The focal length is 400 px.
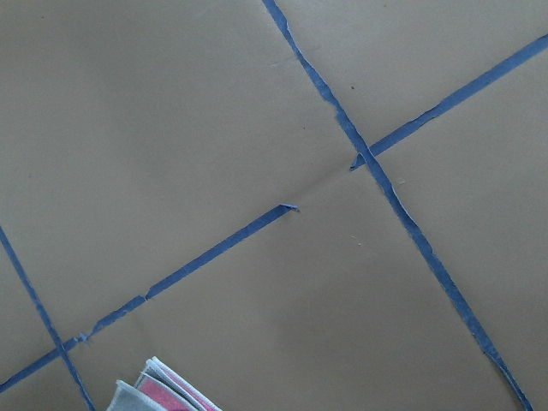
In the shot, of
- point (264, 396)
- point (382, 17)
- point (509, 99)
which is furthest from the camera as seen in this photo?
point (264, 396)

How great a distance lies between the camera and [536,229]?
32.0 centimetres

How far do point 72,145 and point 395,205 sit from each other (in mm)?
347

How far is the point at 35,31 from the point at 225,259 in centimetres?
33.9

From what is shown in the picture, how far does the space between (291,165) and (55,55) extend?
0.298m

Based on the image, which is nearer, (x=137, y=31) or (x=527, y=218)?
(x=527, y=218)

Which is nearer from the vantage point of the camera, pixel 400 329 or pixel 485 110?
pixel 485 110

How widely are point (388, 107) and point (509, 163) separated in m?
0.108

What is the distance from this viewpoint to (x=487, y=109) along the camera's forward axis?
1.070 ft

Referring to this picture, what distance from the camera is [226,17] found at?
0.384m

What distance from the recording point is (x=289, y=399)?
0.381 metres

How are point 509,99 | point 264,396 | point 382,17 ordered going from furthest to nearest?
point 264,396 → point 382,17 → point 509,99

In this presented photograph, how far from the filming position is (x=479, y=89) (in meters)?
0.327

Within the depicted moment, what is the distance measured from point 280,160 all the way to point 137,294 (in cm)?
21.0

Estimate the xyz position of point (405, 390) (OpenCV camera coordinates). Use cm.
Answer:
(11.6, 16.5, 35.2)

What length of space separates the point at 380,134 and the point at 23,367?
1.580 ft

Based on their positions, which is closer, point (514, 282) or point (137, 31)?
point (514, 282)

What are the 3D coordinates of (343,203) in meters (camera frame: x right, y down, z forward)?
(0.062, -0.001, 0.360)

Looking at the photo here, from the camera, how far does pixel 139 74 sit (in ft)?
1.350

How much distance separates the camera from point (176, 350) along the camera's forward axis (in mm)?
411

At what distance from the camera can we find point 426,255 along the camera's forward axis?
1.125 feet

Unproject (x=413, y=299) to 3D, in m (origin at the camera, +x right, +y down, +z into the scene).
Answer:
(0.121, 0.083, 0.347)

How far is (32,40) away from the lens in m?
0.446
